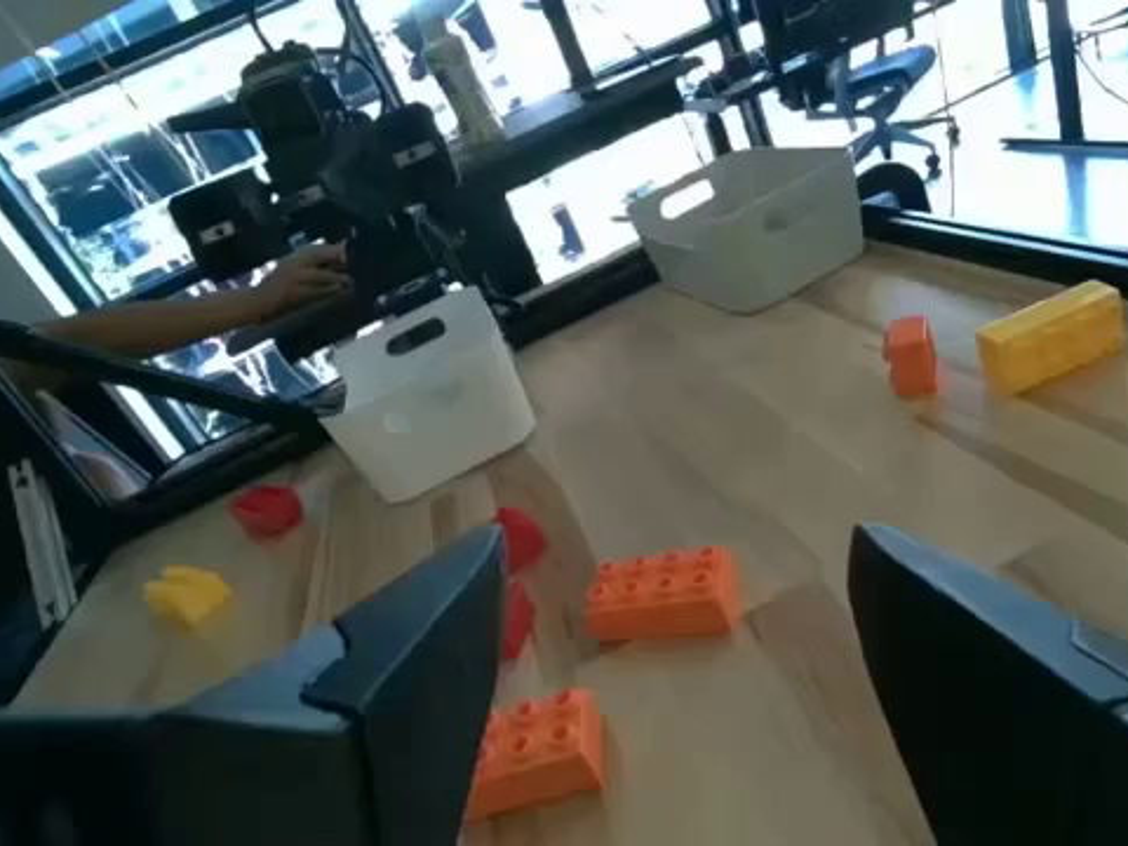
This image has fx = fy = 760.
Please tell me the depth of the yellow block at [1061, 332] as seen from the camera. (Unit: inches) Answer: About 14.4 inches.
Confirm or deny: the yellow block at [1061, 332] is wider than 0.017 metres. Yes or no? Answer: Yes.
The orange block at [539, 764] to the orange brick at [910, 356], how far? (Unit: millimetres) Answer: About 278 millimetres.
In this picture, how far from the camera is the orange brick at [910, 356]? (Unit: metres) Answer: About 0.405 metres.
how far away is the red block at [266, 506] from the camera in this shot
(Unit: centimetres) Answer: About 58.7 centimetres.
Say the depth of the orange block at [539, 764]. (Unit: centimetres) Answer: About 27.1 centimetres.
